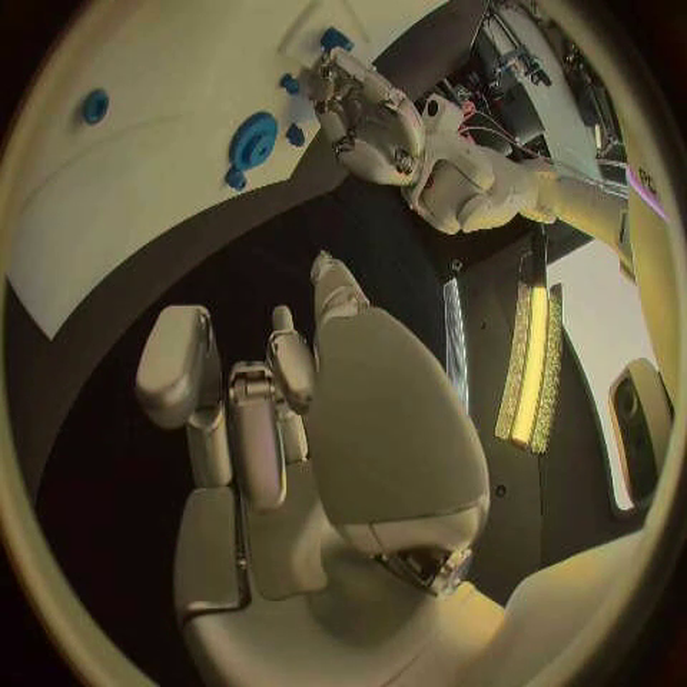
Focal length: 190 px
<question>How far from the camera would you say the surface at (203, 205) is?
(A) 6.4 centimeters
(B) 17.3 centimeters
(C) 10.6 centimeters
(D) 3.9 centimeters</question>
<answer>B</answer>
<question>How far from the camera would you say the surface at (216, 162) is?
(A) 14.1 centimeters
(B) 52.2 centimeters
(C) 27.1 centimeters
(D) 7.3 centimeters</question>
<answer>A</answer>
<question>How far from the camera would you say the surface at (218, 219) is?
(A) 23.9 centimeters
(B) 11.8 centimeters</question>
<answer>A</answer>
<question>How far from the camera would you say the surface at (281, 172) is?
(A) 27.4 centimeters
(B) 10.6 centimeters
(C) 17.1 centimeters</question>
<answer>A</answer>
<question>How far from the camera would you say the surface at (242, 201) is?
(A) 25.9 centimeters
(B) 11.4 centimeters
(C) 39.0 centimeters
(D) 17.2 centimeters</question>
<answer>A</answer>
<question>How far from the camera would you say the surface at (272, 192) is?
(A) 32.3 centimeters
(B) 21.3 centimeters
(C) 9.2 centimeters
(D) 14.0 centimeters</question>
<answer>A</answer>
